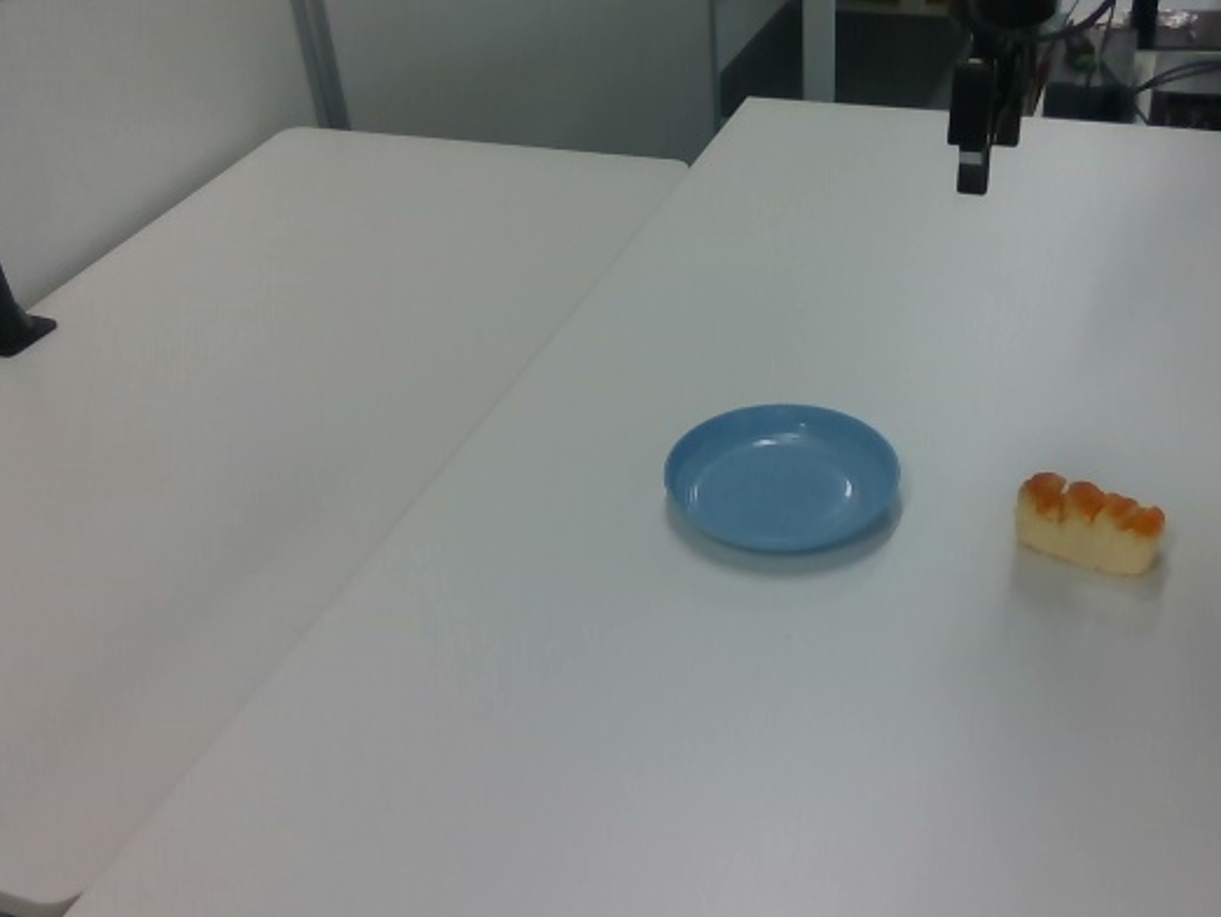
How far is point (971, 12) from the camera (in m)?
0.982
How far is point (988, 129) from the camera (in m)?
0.997
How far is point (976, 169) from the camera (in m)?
1.022
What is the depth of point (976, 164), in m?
1.020
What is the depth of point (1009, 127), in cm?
109.9
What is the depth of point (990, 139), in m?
1.008
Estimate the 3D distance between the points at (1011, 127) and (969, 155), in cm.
10.2
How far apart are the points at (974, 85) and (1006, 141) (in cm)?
14.1
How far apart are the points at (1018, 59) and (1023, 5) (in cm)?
4.4
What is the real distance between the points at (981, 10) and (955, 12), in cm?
2.3
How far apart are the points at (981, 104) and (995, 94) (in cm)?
4.6
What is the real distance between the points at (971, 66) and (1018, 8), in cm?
5.0
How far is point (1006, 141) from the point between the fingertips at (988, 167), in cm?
4.4
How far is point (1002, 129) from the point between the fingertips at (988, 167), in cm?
4.5
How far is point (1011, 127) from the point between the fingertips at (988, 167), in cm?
4.6
